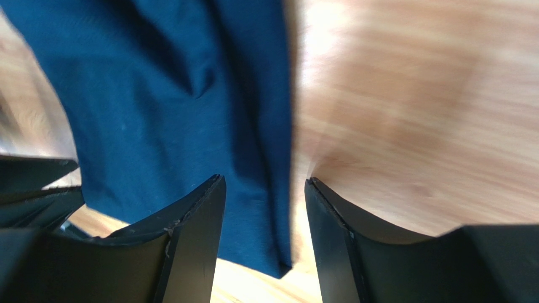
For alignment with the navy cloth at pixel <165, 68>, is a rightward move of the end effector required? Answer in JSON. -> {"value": false}
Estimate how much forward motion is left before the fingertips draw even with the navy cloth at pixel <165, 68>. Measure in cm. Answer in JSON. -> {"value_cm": 5}
